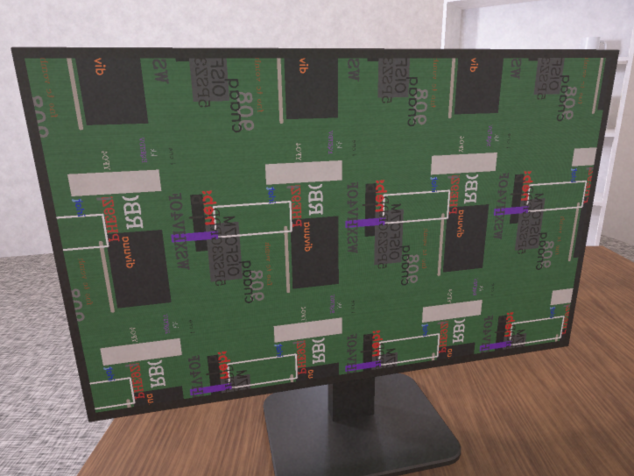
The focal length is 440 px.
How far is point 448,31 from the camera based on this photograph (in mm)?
2264

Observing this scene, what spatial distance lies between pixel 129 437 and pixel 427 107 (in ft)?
1.738

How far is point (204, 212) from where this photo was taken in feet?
1.433

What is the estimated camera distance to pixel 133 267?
1.433 feet

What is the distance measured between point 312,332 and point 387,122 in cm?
24.5

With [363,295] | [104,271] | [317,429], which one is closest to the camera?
[104,271]

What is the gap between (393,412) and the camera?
57.5cm

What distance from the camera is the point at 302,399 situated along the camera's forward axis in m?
0.603

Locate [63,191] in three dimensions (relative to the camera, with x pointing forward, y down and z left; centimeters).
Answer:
(40.2, -4.2, 23.1)

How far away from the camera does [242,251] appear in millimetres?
457

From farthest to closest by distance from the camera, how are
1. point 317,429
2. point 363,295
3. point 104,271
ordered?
point 317,429
point 363,295
point 104,271

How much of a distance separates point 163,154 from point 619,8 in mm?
2439

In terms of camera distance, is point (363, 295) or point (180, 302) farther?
point (363, 295)

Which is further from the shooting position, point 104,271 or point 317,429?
point 317,429

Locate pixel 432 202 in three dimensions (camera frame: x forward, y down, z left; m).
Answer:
(0.490, -0.040, -0.128)

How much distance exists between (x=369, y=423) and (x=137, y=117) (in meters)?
0.440

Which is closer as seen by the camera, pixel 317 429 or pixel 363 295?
pixel 363 295

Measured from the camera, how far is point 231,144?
1.389 ft

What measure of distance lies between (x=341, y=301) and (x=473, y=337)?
7.39 inches

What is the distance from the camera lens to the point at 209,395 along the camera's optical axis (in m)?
0.498

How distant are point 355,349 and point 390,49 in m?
0.331

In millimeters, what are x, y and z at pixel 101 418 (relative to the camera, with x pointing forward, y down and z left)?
(477, 195, 233)

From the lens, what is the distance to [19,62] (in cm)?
36.7
